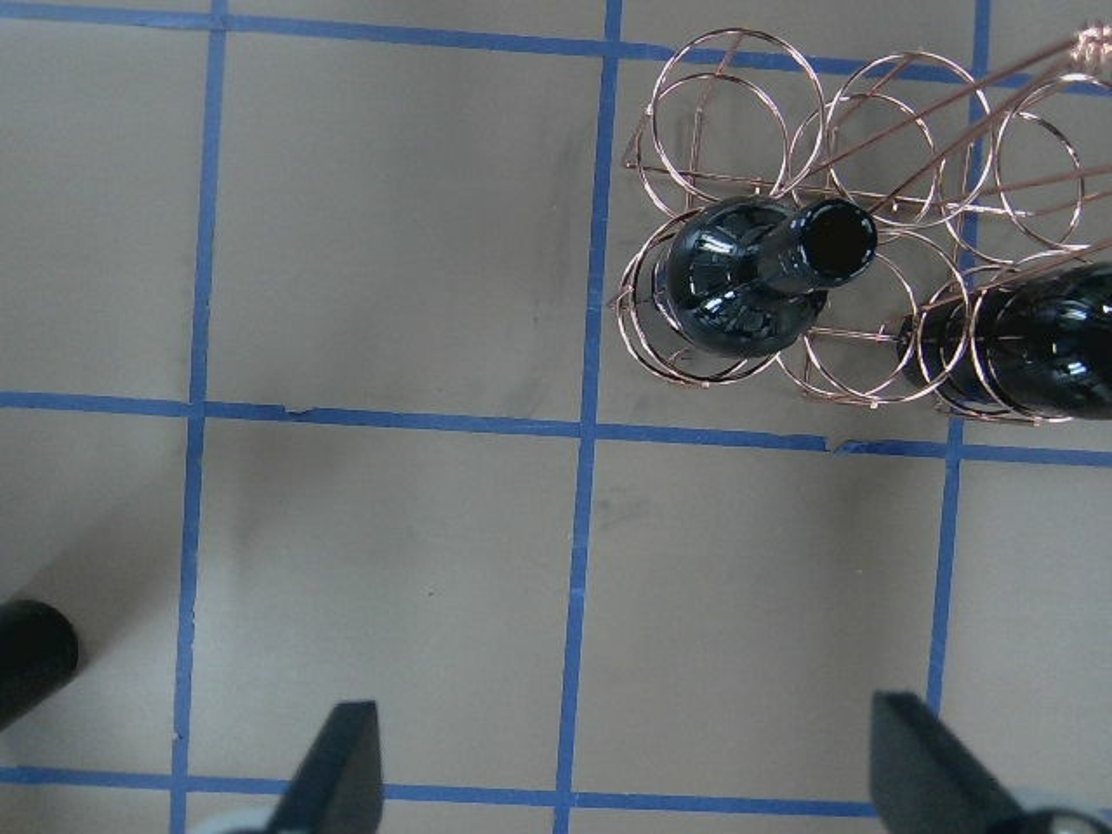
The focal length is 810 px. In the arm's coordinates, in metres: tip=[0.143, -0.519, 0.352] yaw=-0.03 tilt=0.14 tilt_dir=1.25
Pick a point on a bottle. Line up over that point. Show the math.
Bottle: pixel (747, 270)
Spot straight below the gripper: (559, 520)
Error right in the image ≈ 0.071 m
Error up in the image ≈ 0.117 m
Image right, in the arm's axes = (cos(yaw), sin(yaw)) = (cos(-0.03), sin(-0.03)) = (1.000, -0.030)
Image up, in the arm's axes = (-sin(yaw), cos(yaw)) = (0.030, 1.000)
Move = error right × image right + error up × image up = 0.071 × (1.000, -0.030) + 0.117 × (0.030, 1.000) = (0.075, 0.115) m
New position = tip + move = (0.143, -0.519) + (0.075, 0.115) = (0.218, -0.404) m
Distance to move = √(0.075² + 0.115²) = 0.137 m
Lined up before moving (within 0.02 m)? 0.137 ≥ 0.02, so no
